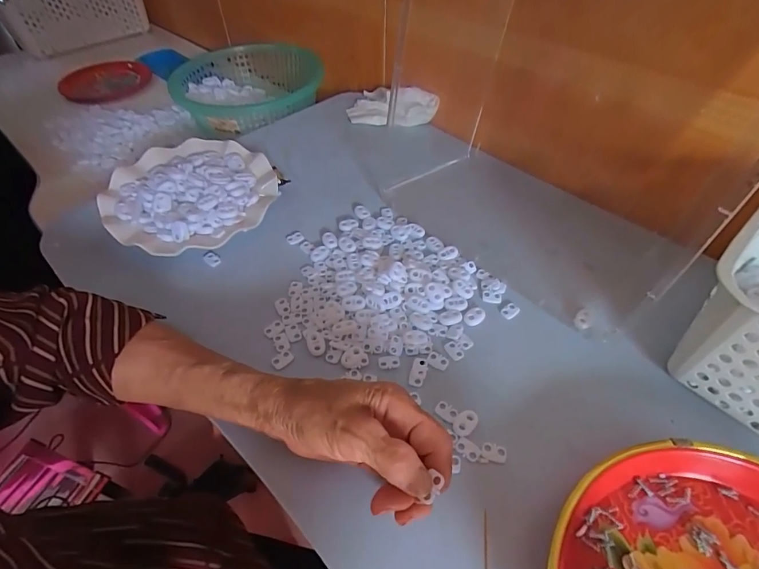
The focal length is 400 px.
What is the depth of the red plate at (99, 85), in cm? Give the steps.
Edge pixels: (58, 91), (152, 73)
Physical size ≈ 19.5 cm
Apparent size = √((152 - 58)² + (91 - 73)²) = 96 px
Depth = focal length · physical size / apparent size = 400 · 19.5 / 96 = 81.2 cm
